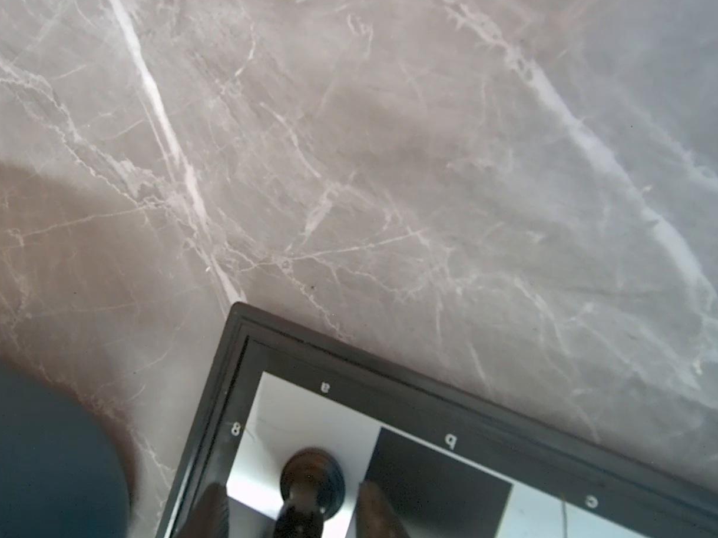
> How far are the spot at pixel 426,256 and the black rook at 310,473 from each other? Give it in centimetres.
approx. 7.1 centimetres
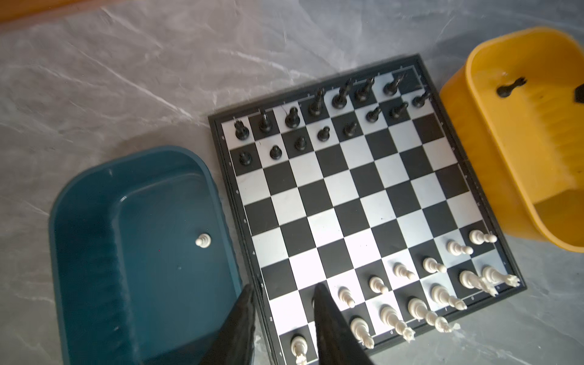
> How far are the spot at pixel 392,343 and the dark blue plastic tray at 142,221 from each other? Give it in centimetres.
approx. 33.2 centimetres
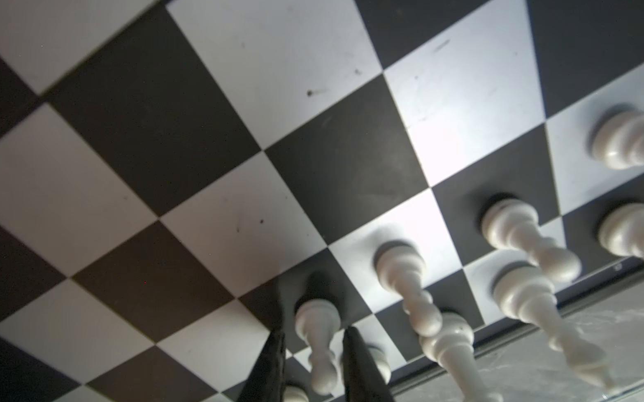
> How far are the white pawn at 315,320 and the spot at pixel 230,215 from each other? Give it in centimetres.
approx. 4.4 centimetres
